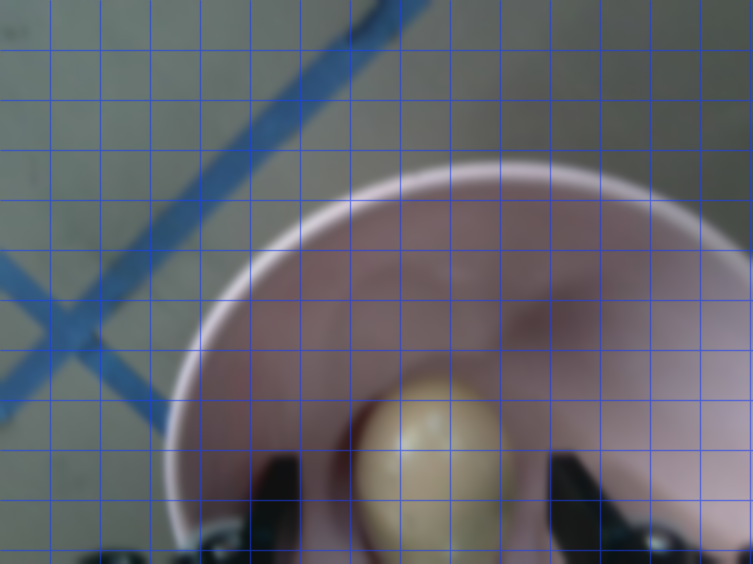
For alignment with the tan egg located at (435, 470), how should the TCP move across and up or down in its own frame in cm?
right 0.1 cm / up 1.5 cm
